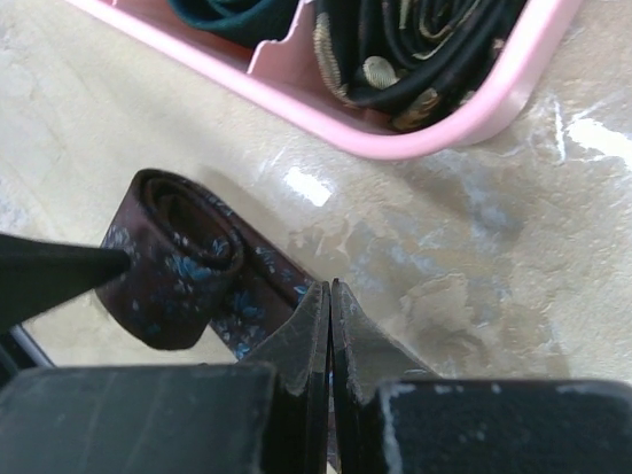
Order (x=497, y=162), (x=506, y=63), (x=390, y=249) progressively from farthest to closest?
1. (x=390, y=249)
2. (x=497, y=162)
3. (x=506, y=63)

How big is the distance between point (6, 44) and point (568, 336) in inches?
14.84

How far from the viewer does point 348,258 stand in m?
0.198

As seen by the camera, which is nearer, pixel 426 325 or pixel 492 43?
pixel 492 43

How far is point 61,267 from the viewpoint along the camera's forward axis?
0.161m

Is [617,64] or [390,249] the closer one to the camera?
[617,64]

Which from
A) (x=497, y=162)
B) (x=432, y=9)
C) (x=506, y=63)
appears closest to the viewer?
(x=506, y=63)

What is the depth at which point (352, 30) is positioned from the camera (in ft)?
0.408

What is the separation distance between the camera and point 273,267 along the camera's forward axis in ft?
0.685

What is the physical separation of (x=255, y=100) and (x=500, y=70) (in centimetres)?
5.7

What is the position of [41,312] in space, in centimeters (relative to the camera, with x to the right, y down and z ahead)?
(-10.4, 2.9, 17.3)

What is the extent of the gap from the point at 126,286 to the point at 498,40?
0.168 metres

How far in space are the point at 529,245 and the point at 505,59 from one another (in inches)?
3.77

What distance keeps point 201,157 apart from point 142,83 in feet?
0.195

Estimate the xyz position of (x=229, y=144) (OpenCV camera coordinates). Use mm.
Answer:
(-42, -46, 225)

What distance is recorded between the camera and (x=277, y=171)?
0.212 meters

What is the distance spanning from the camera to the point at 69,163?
0.290 metres

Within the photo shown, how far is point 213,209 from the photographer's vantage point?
224 mm

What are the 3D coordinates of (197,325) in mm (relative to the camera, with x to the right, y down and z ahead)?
(-50, 38, 195)

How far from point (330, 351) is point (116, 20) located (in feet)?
0.379

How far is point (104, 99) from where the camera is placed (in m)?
0.268

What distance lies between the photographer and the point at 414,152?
9.4 centimetres

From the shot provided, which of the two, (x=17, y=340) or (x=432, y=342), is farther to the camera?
(x=17, y=340)
